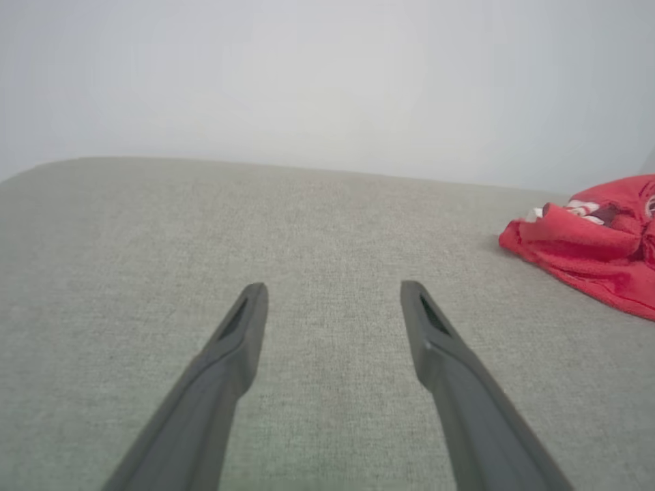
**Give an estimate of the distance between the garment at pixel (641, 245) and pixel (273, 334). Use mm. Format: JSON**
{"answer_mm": 312}

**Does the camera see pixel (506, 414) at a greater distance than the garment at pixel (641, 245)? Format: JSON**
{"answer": false}

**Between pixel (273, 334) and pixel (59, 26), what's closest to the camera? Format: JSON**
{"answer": "pixel (273, 334)"}

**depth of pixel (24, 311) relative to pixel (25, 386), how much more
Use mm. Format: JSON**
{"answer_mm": 36}

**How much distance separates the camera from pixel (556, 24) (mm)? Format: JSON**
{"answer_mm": 421}

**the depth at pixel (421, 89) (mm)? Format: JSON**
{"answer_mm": 467}

